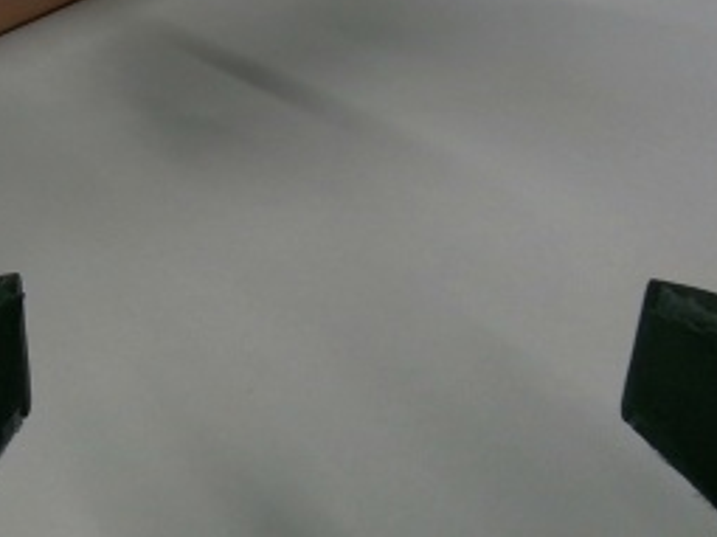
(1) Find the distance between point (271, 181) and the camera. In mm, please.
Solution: 260
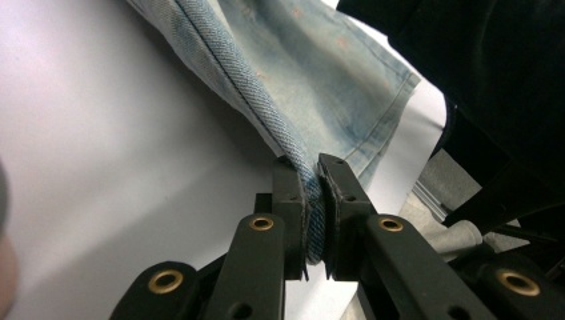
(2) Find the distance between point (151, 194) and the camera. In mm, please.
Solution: 173
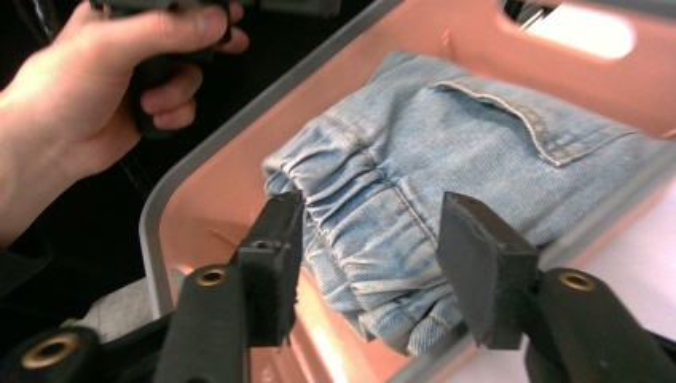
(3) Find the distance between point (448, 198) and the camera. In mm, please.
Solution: 99
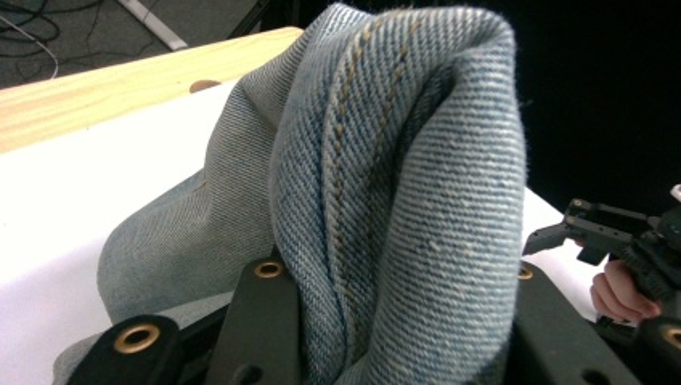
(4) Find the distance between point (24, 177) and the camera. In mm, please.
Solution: 273
